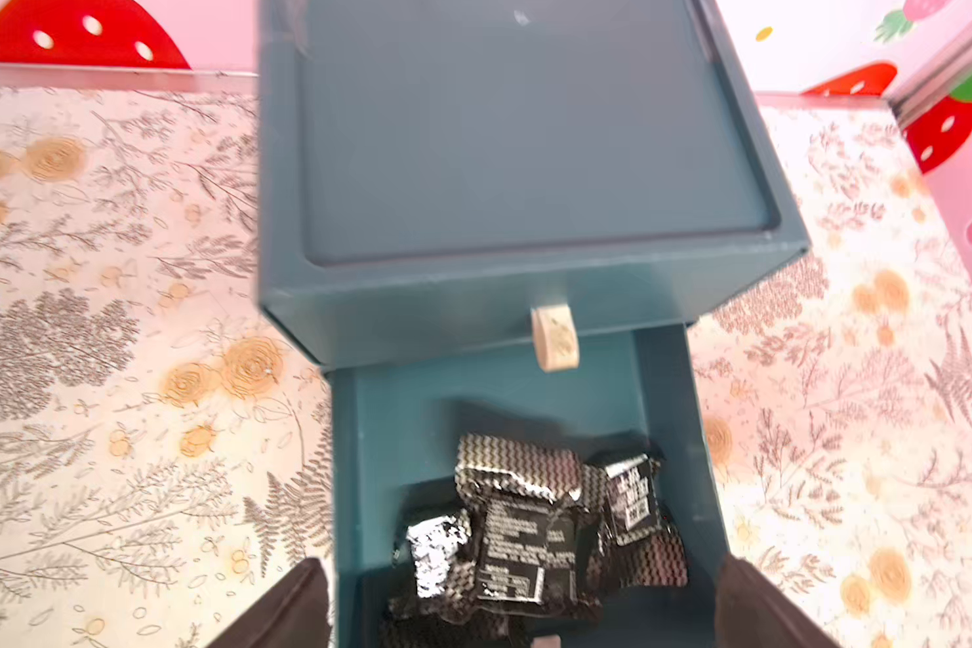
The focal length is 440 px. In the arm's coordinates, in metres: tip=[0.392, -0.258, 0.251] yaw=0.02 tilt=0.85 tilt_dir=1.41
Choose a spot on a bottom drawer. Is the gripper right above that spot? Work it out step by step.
Bottom drawer: at (618, 403)
Spot straight below the gripper: (475, 535)
Offset right in the image ≈ 0.091 m
Offset up in the image ≈ 0.070 m
Image right, in the arm's axes = (cos(yaw), sin(yaw)) = (cos(0.02), sin(0.02)) = (1.000, 0.020)
Image up, in the arm's axes = (-sin(yaw), cos(yaw)) = (-0.020, 1.000)
Move = offset right · image right + offset up · image up = 0.091 · (1.000, 0.020) + 0.070 · (-0.020, 1.000) = (0.090, 0.072) m
Goal = tip + move = (0.392, -0.258) + (0.090, 0.072) = (0.482, -0.186) m
Distance to move = √(0.090² + 0.072²) = 0.115 m
Lined up (within 0.02 m)? 0.115 ≥ 0.02, so no
